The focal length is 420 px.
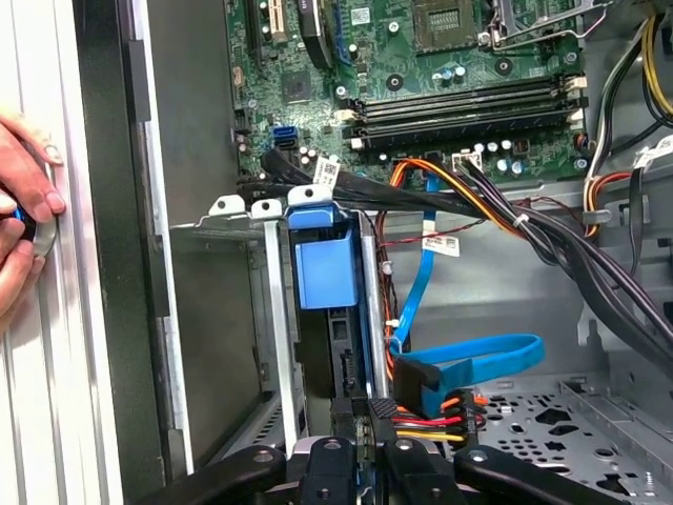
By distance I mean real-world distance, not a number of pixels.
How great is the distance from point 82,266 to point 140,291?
24.6 centimetres

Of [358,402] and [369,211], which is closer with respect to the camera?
[358,402]

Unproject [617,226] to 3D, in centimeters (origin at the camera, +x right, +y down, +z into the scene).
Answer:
(16.8, -1.8, 24.4)

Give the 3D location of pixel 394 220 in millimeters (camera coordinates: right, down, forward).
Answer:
(46, -28, 314)

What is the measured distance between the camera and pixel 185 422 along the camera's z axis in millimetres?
164

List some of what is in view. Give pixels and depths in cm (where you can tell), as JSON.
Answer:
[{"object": "metal drive cage", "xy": [276, 317], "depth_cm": 17.0}, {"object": "blue flat cable", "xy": [473, 352]}]

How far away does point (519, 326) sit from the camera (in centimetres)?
30.8

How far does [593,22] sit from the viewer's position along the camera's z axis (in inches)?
10.67

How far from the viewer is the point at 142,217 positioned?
6.32 inches

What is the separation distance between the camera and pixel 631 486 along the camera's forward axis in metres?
0.182

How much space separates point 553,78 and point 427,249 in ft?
0.495

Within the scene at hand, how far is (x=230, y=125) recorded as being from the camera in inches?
11.90

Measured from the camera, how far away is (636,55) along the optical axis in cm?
26.8

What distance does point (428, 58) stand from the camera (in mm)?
296

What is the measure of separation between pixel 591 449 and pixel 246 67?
0.330m

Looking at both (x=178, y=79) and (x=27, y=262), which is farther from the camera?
(x=27, y=262)

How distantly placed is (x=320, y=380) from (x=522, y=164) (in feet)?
0.686

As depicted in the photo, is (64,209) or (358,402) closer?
(358,402)
